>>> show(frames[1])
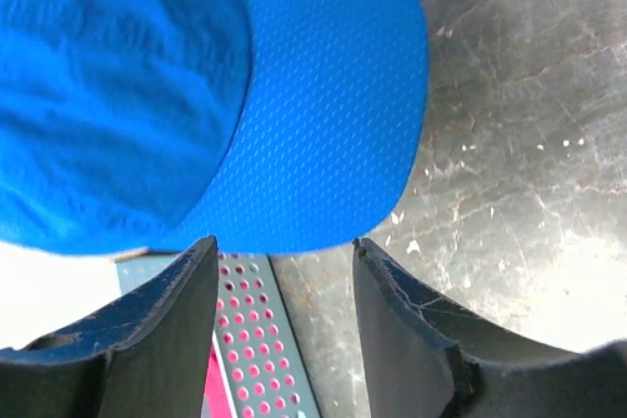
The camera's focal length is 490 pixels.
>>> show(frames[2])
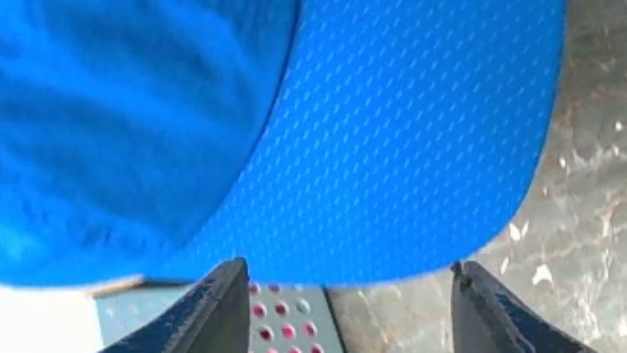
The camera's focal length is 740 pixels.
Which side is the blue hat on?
left
